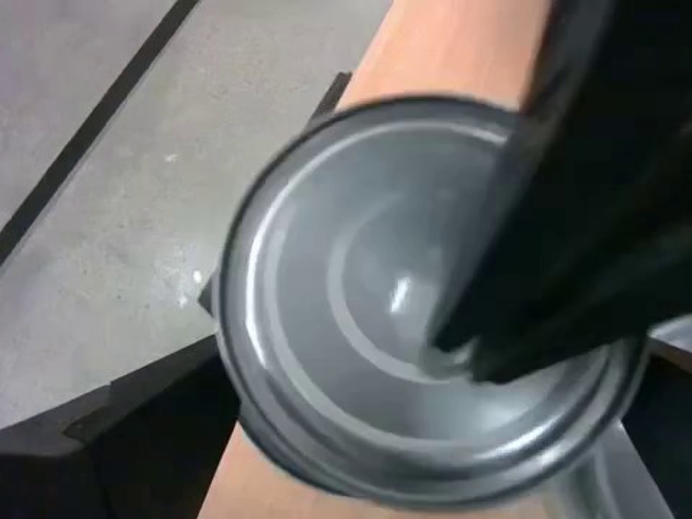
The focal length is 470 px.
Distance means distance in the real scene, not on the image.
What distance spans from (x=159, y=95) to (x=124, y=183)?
11.83 inches

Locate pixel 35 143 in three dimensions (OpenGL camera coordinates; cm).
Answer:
(-92.8, 34.8, -147.5)

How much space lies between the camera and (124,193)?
4.492 ft

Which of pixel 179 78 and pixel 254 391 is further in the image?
pixel 179 78

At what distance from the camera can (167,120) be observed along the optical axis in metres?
1.430

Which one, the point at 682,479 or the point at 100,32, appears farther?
the point at 100,32

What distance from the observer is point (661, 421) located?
0.268 feet

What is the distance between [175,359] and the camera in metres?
0.089

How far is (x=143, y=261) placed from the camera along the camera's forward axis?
1289 mm

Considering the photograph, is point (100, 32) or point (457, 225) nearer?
point (457, 225)

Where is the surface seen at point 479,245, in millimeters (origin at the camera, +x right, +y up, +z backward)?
(19, 2, -66)

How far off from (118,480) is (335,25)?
159.2 centimetres

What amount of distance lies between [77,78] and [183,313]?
2.909 feet

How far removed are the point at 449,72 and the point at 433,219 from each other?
119 mm

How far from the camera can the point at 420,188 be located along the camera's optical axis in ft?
0.302

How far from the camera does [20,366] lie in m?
1.249

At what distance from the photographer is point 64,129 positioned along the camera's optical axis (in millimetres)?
1477

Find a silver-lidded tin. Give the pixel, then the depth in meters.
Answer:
(415,366), 0.083 meters
